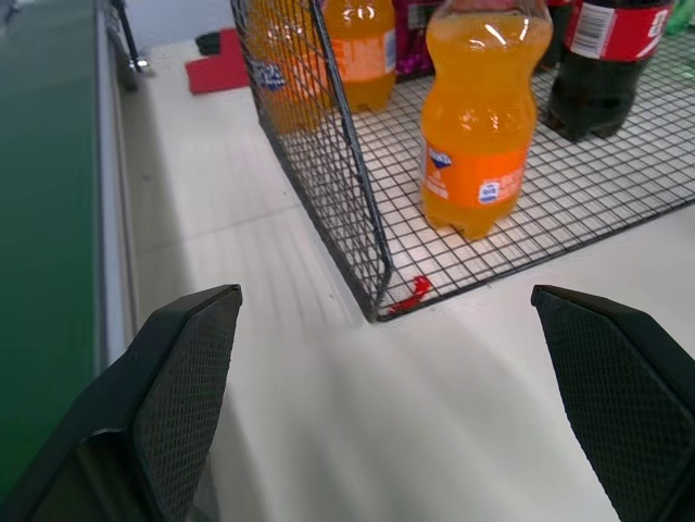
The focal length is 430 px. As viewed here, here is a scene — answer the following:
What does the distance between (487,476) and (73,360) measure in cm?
16.6

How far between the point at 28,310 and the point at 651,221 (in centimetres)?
34.2

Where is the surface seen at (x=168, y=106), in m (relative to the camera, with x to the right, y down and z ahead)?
(-0.183, -0.161, 0.439)

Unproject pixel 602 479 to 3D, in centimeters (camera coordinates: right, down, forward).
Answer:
(4.6, 3.9, 7.6)

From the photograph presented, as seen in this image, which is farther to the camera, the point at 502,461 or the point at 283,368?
the point at 283,368

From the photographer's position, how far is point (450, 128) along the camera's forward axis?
23.0 cm

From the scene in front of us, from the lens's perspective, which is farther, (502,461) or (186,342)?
(502,461)

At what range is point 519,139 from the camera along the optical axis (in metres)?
0.229

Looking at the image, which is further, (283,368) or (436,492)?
(283,368)

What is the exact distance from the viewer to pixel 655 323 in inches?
2.91

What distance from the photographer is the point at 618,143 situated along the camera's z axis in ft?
1.116

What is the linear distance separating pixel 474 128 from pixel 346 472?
7.01 inches

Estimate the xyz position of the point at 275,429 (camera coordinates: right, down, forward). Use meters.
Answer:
(-0.034, 0.078, 0.200)

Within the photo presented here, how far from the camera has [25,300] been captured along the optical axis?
0.544 ft

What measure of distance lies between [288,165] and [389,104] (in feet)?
0.407

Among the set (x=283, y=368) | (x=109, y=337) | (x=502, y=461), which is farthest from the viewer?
(x=283, y=368)

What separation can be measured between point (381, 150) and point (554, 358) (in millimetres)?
280

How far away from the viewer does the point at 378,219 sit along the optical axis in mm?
175

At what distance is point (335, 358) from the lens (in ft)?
0.734

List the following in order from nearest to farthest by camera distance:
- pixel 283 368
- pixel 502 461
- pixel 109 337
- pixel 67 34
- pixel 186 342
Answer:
pixel 186 342, pixel 109 337, pixel 502 461, pixel 283 368, pixel 67 34

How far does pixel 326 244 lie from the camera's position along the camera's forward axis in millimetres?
282

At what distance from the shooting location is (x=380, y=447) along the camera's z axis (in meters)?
0.191

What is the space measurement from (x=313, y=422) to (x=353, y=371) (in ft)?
0.106
